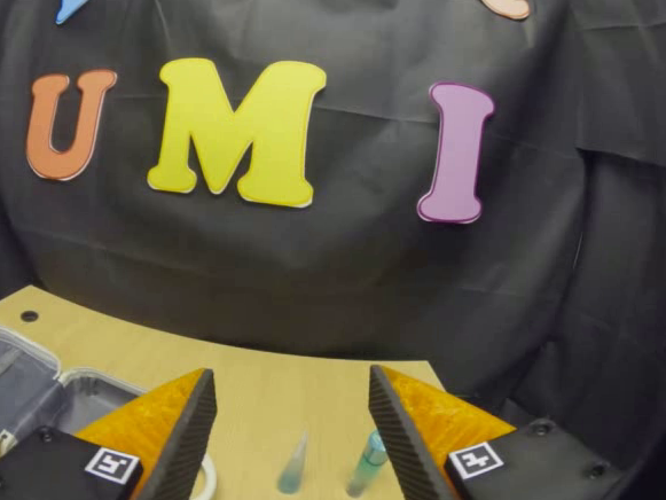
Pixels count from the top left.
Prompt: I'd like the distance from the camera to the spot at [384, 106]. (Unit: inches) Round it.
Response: The spot at [384, 106] sits about 29 inches away.

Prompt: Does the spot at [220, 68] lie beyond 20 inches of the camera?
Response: yes

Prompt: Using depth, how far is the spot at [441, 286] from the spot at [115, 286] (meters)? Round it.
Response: The distance is about 0.80 meters.

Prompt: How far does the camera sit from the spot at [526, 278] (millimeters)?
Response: The depth is 853 millimeters.

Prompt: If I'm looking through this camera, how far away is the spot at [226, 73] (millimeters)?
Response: Close to 700 millimeters.

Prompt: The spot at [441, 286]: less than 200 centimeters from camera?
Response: yes

